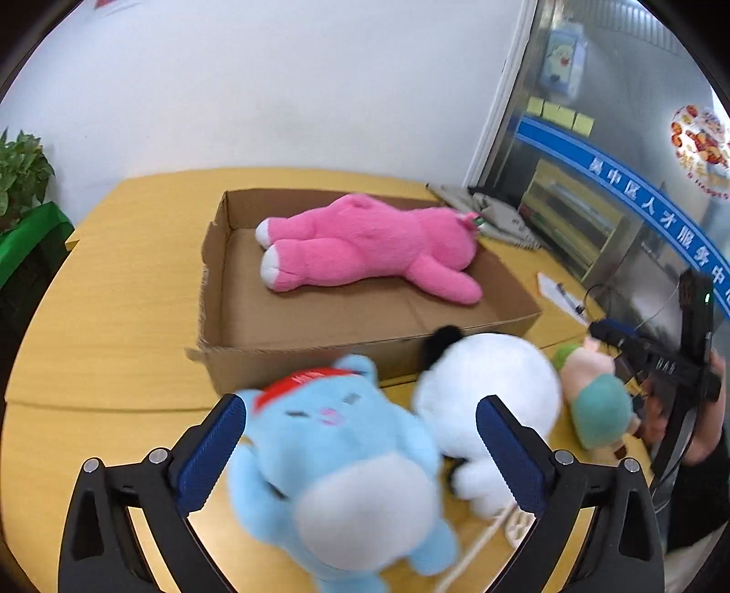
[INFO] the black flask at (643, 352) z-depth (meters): No black flask in view.
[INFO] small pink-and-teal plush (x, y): (593, 402)
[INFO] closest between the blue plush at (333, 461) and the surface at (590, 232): blue plush at (333, 461)
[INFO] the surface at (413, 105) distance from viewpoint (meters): 0.741
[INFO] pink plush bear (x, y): (365, 249)
